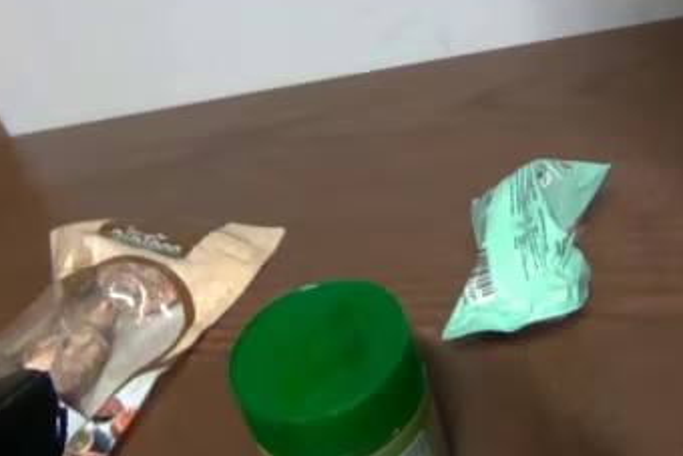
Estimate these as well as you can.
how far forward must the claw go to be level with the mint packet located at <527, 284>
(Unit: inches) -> About 6.7 inches
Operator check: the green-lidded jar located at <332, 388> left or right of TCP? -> Left
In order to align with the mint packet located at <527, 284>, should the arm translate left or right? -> Right
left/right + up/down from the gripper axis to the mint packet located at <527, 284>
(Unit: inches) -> Right 2.7 inches; down 3.9 inches
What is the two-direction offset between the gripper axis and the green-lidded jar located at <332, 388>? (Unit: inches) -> Left 0.5 inches; down 3.3 inches
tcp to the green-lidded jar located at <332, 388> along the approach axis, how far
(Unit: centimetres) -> About 9.0 centimetres
